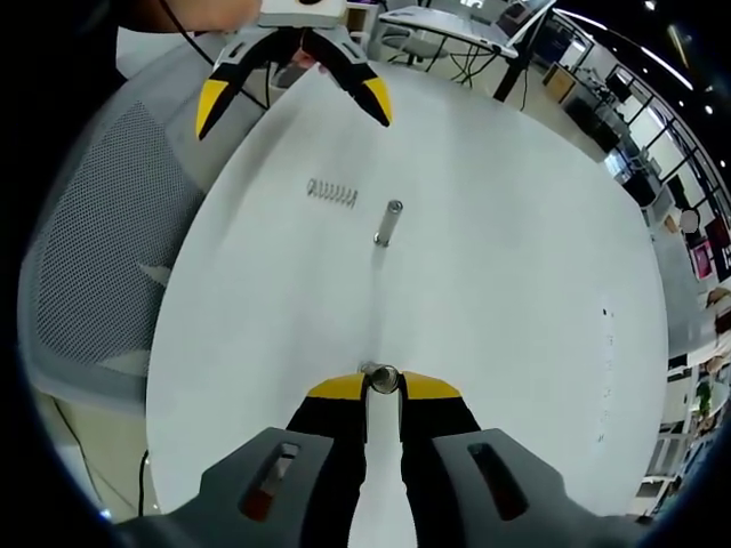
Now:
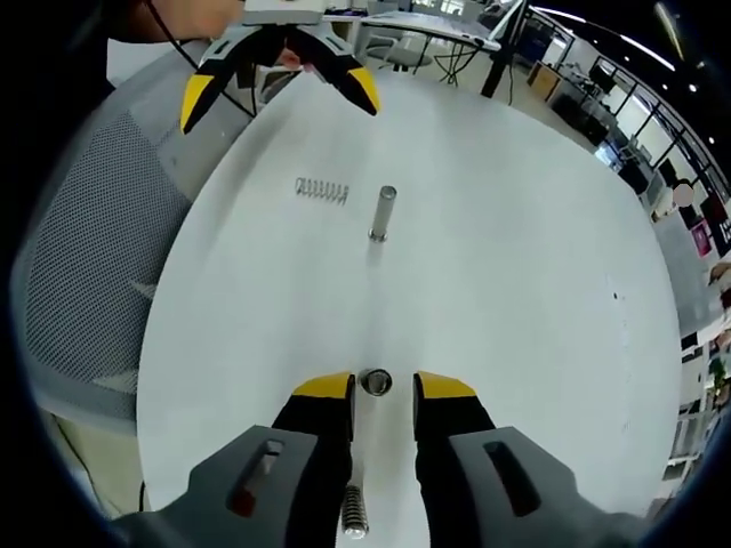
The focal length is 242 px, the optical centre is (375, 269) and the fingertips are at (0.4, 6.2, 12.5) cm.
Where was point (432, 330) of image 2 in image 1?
[426, 333]
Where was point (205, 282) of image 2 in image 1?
[217, 276]
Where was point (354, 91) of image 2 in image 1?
[368, 102]
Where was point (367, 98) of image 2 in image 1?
[380, 110]
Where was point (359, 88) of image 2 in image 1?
[373, 99]
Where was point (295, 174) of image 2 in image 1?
[306, 174]
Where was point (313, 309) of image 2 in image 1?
[319, 309]
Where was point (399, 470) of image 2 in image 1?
[382, 470]
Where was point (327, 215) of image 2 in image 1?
[336, 218]
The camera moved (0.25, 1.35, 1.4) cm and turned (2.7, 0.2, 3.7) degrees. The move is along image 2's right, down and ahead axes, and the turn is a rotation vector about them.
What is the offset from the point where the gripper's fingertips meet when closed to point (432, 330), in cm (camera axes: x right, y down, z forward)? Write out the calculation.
Same point in image 1: (426, 333)
Lens distortion: small
With the camera's turn undone = (426, 333) rotated by (-2.7, -0.2, -3.7) degrees = (430, 342)
Parallax in y = 342 - 330 = 12 px
Pixels from centre = 342 - 269 = 73 px
Depth = (focal length * move down - pixels from centre * move ahead) / parallax = (242 * 1.35 - 73 * 1.4) / 12 = (326.7 - 102.2) / 12 = 224.5 / 12 = 18.7 cm
Right of the camera ~ 4.6 cm
Down from the camera ~ 5.0 cm
Offset = (right, down, depth) - fingertips = (4.6, 5.0, 18.7) - (0.4, 6.2, 12.5) = (4.2, -1.2, 6.2) cm
Between the fingers? no
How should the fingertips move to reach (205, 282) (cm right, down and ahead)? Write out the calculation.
Same point in image 1: (217, 276)
Lens distortion: large, but it has little effect on this depth
With the camera's turn undone = (217, 276) rotated by (-2.7, -0.2, -3.7) degrees = (216, 298)
Parallax in y = 298 - 282 = 16 px
Pixels from centre = 298 - 269 = 29 px
Depth = (focal length * move down - pixels from centre * move ahead) / parallax = (242 * 1.35 - 29 * 1.4) / 16 = (326.7 - 40.6) / 16 = 286.1 / 16 = 17.9 cm
Right of the camera ~ -15.4 cm
Down from the camera ~ 1.2 cm
Offset = (right, down, depth) - fingertips = (-15.4, 1.2, 17.9) - (0.4, 6.2, 12.5) = (-15.8, -5.0, 5.4) cm
Between the fingers? no
